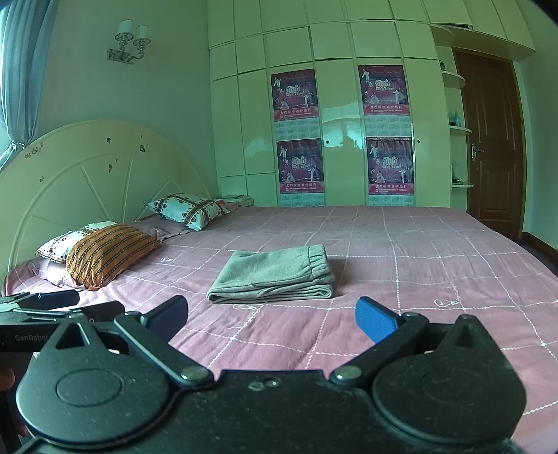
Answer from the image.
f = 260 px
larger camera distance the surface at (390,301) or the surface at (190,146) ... the surface at (190,146)
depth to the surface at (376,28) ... 1.56 m
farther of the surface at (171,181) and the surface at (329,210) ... the surface at (171,181)
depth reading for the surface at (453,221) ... 1.06 m
